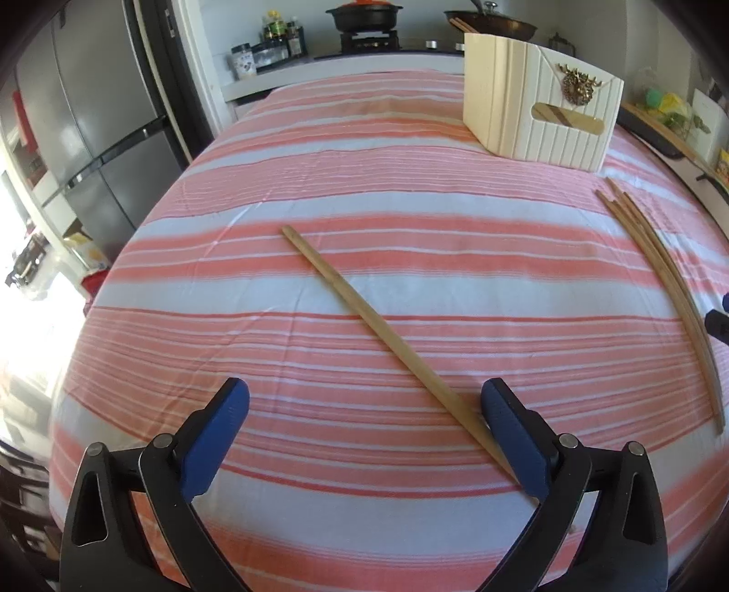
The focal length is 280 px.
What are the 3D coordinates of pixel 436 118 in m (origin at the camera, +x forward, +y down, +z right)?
(0.286, -0.226, 0.092)

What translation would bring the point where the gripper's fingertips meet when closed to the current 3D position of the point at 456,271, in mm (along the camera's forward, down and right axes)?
(18, -51, 52)

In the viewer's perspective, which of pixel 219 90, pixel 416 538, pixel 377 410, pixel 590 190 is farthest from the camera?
pixel 219 90

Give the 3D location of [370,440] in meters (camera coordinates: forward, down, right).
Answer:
(0.103, 0.055, 0.003)

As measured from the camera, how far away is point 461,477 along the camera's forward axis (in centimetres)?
8.9

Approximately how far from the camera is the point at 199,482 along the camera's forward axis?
6.0 centimetres

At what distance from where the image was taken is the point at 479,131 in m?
0.241

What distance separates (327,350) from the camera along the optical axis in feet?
0.422

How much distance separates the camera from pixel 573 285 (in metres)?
0.134

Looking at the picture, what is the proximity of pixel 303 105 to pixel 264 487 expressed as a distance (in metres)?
0.492

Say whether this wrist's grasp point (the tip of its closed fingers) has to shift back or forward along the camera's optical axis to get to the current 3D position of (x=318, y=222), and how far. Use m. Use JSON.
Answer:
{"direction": "forward", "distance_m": 0.053}

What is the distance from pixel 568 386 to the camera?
0.336 ft

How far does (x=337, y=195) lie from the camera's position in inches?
7.91

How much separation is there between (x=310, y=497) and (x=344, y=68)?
769mm

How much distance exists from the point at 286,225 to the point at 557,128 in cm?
26.5

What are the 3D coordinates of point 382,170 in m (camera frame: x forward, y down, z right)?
(0.217, -0.110, 0.017)

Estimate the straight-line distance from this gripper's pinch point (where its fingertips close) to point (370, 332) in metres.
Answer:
0.021

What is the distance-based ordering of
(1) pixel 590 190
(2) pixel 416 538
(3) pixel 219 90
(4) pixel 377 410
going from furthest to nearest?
1. (3) pixel 219 90
2. (1) pixel 590 190
3. (4) pixel 377 410
4. (2) pixel 416 538

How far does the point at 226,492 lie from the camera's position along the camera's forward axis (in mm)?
90

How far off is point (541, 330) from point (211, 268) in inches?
8.00

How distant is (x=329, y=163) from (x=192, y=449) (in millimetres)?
241

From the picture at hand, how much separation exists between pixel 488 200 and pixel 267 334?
0.575 feet

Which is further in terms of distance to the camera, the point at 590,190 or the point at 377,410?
the point at 590,190

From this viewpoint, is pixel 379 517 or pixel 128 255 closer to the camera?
pixel 379 517

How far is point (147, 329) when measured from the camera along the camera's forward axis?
5.76 inches

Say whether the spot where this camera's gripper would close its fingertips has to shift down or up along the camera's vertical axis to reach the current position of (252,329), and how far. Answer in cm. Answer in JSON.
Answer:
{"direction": "up", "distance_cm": 2.0}

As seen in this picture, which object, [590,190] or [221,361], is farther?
[590,190]
